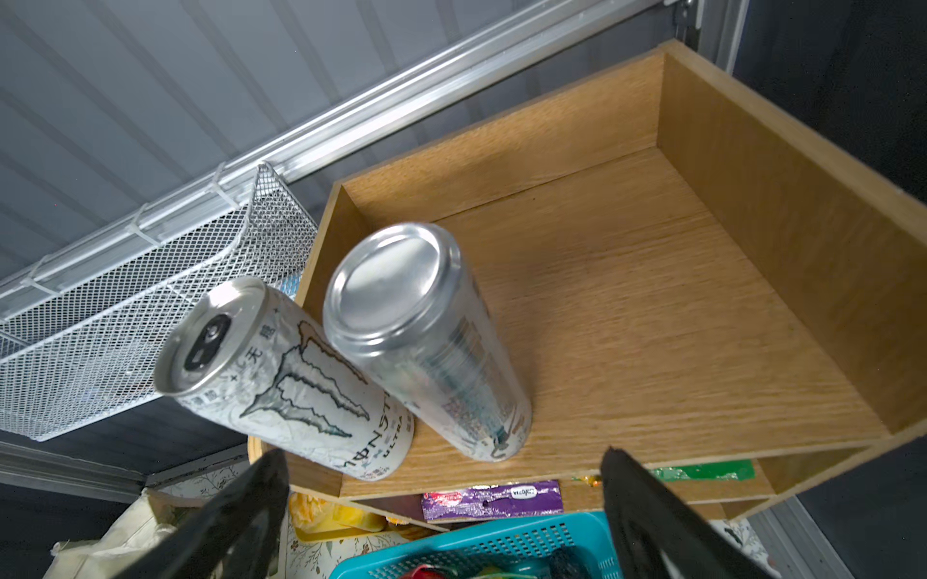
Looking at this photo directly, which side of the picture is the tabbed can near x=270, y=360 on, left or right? Left.
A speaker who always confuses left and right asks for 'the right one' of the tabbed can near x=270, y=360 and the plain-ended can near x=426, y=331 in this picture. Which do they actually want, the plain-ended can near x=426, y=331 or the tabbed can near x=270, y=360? The tabbed can.
